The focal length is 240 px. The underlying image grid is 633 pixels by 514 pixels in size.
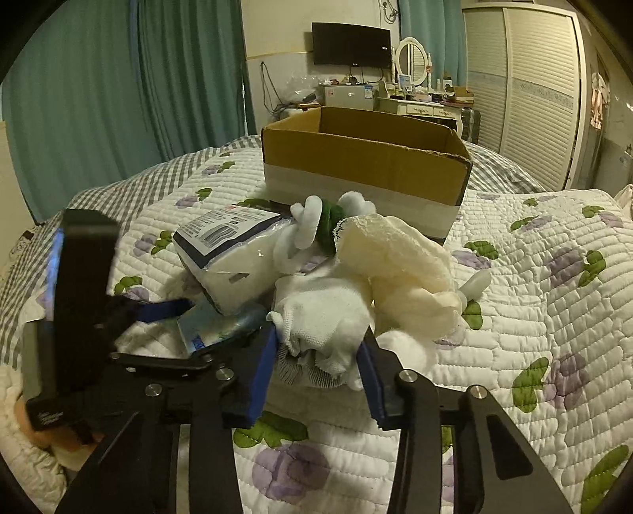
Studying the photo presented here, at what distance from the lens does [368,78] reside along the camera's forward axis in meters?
1.70

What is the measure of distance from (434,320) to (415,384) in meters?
0.06

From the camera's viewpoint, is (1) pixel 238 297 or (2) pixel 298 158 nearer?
(1) pixel 238 297

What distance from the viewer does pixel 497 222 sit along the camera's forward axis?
0.879 feet

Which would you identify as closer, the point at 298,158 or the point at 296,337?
the point at 296,337

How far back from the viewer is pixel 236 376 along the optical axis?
73 millimetres

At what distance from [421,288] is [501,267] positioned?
161 millimetres

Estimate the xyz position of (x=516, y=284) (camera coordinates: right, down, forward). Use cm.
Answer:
(19.6, 1.9, 17.7)

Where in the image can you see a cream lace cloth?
(404, 273)

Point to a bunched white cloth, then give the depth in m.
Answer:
(325, 316), 0.115 m

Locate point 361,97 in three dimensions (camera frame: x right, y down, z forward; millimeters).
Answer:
(354, -1299, 1539)

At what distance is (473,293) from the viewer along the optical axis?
0.17m

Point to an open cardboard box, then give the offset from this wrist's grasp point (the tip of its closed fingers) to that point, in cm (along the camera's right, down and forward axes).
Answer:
(368, 166), offset (4.7, -12.7, 7.9)

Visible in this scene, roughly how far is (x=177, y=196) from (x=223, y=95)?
6.287 feet

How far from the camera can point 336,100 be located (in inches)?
59.36

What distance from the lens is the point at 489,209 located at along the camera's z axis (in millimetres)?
300

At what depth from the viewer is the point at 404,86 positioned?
5.515 feet

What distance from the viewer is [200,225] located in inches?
7.58

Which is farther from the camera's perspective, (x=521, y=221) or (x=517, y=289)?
(x=521, y=221)

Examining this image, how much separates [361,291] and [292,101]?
1.89 m
